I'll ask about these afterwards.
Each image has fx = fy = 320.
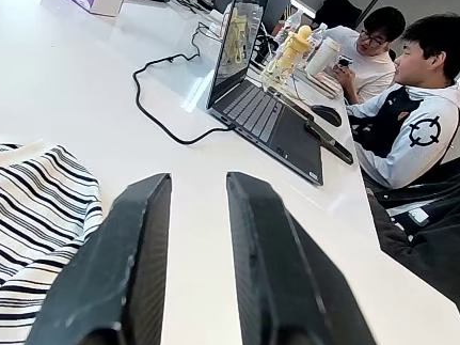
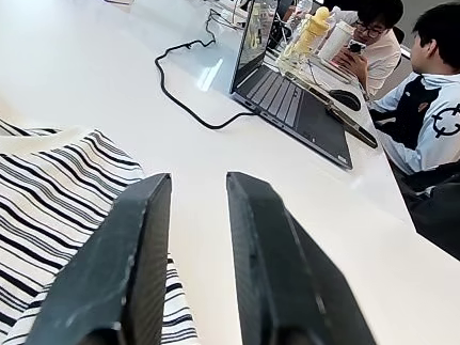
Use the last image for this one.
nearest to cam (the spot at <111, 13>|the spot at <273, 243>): the spot at <273, 243>
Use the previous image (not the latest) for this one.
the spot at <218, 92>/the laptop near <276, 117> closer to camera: the spot at <218, 92>
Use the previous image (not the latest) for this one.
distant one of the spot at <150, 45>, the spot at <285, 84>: the spot at <285, 84>
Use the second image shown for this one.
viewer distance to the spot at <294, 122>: 60 cm
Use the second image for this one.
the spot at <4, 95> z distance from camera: 27 cm
